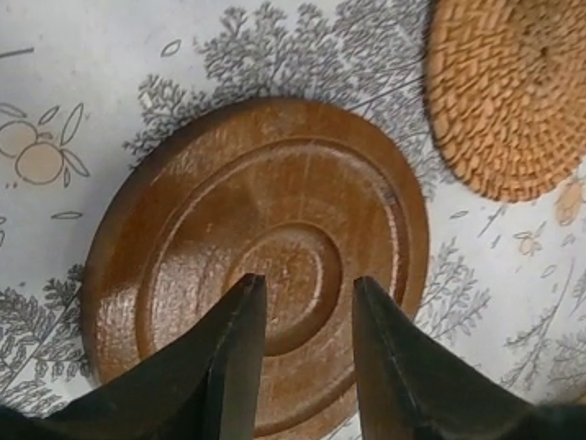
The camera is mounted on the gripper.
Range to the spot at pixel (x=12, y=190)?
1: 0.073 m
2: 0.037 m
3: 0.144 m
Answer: 3
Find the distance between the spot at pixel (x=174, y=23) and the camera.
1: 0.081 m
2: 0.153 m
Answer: 2
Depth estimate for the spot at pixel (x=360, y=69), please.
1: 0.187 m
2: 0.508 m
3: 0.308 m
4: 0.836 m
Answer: 1
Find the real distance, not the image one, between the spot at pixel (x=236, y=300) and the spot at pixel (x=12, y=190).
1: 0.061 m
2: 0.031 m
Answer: 1
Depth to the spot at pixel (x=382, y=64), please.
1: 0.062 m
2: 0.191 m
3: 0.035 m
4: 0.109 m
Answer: 2
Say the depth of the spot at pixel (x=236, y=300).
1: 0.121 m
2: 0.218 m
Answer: 1
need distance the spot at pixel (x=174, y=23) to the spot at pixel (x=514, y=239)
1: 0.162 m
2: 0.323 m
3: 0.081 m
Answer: 1
